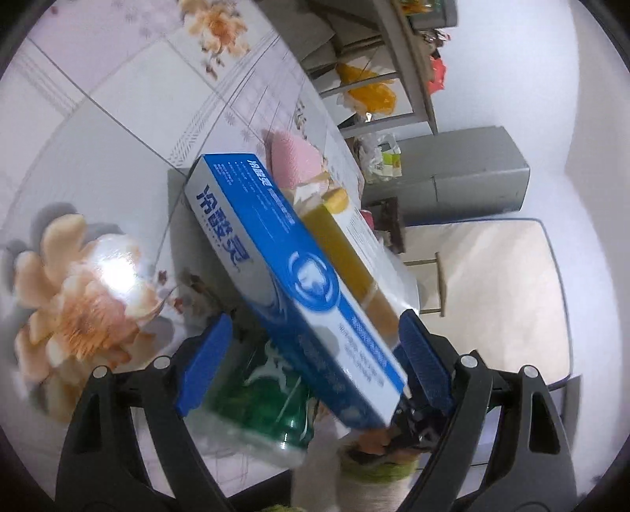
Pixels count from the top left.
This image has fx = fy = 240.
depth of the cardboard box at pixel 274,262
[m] 0.126 metres
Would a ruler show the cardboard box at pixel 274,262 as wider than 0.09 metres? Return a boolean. False
